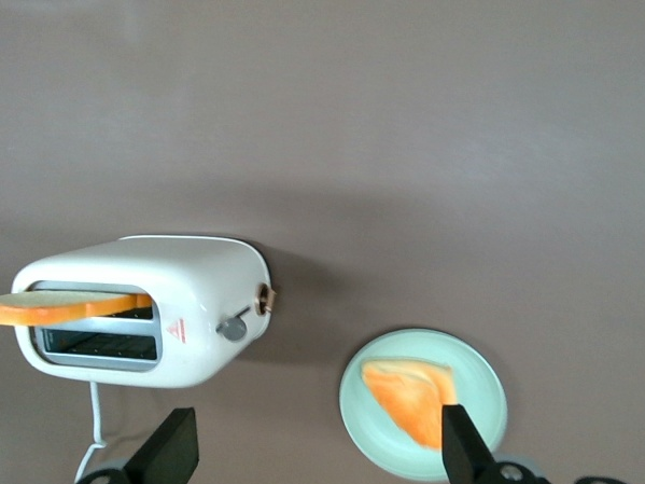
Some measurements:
> In gripper-forward terms, how far away is the pale green plate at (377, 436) from the tips? Give it in millimetres. Format: JSON
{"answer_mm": 362}
> Looking at this wrist-camera photo, should the end effector go up or down to be pointed right at the pale green plate? Format: JSON
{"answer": "down"}
> Left or right of the claw is the pale green plate? Format: JSON
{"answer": "right"}
